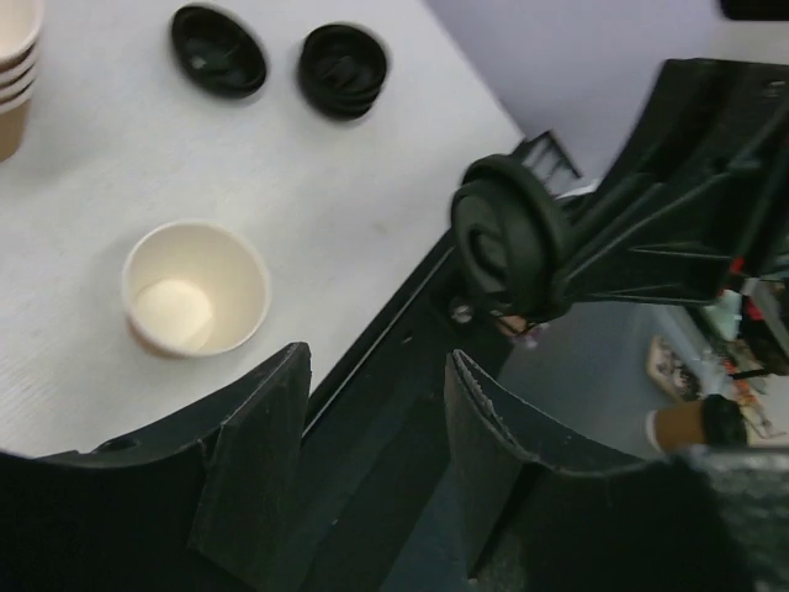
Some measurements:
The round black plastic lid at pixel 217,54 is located 0.417 metres from the end effector's fingertips.
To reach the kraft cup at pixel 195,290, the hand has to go left.
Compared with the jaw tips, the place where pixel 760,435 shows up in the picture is lower.
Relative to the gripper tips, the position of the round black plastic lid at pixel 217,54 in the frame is higher.
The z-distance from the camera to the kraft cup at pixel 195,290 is 0.378 metres.
